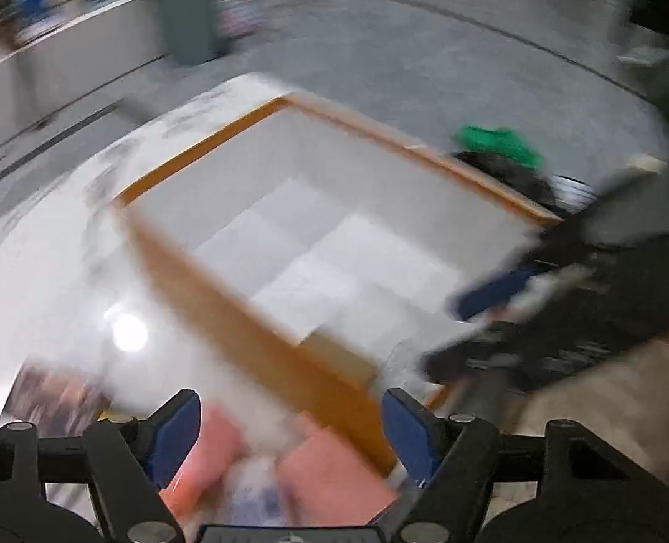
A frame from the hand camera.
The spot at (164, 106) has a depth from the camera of 141 centimetres.
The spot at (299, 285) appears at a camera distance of 42 centimetres.
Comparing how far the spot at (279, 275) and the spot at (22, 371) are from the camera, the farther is the spot at (279, 275).
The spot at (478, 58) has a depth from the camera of 169 centimetres.
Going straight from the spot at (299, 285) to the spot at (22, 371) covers 25 centimetres.
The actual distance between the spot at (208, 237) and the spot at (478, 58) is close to 166 centimetres.
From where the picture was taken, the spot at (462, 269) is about 42 centimetres away.
